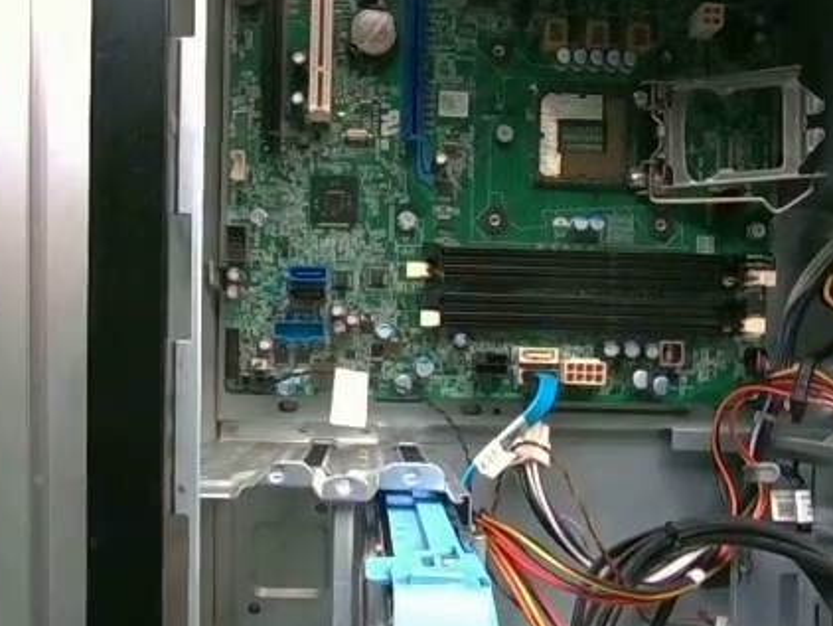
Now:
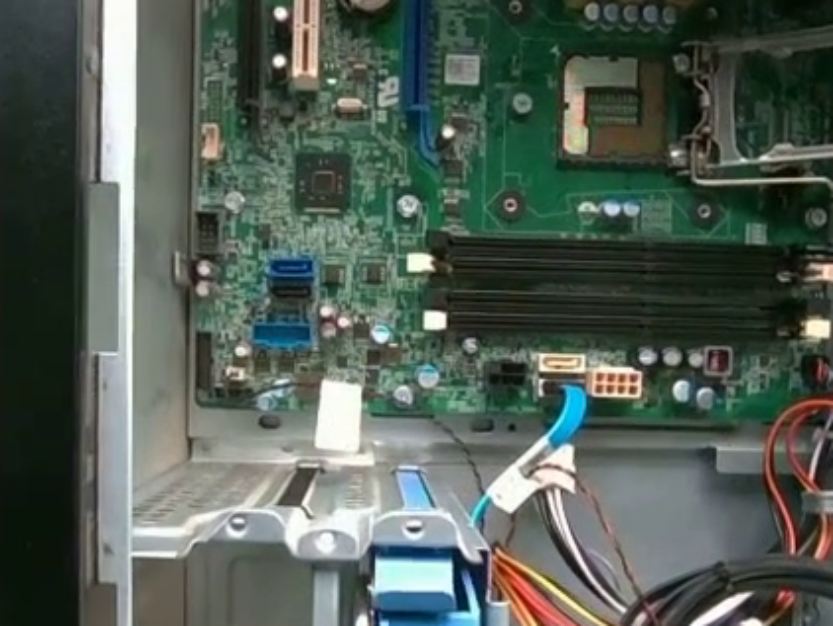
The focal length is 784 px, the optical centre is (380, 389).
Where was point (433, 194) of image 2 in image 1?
[428, 211]
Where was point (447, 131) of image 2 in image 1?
[440, 157]
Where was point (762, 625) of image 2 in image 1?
[705, 575]
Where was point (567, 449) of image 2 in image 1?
[542, 427]
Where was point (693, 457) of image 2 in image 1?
[652, 437]
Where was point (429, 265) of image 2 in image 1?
[425, 271]
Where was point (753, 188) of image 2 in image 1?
[701, 206]
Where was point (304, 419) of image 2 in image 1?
[319, 403]
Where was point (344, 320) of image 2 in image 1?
[352, 319]
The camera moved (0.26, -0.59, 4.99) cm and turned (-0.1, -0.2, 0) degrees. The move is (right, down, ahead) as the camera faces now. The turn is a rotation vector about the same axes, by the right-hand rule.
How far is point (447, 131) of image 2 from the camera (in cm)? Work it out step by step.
In image 1: (440, 157)
Lens distortion: small
Corrected for the turn = (440, 157) rotated by (0.1, 0.2, 0) degrees = (443, 155)
Disparity in y = 155 − 131 = 24 px
Pixels from centre = 155 − 389 = -234 px
Depth = (focal length × move down − pixels from centre × move ahead) ÷ disparity = (784 × (-0.59) − (-234) × 4.99) ÷ 24 = (-462.56 − (-1167.66)) ÷ 24 = 705.1 ÷ 24 = 29.4 cm
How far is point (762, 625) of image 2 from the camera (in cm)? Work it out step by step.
In image 1: (705, 575)
Lens distortion: small
Corrected for the turn = (705, 575) rotated by (0.1, 0.2, 0) degrees = (708, 574)
Disparity in x = 708 − 762 = -54 px
Pixels from centre = 708 − 380 = 328 px
Depth = (focal length × move right − pixels from centre × move ahead) ÷ disparity = (784 × 0.26 − 328 × 4.99) ÷ (-54) = (203.84 − 1636.72) ÷ (-54) = -1432.88 ÷ (-54) = 26.5 cm
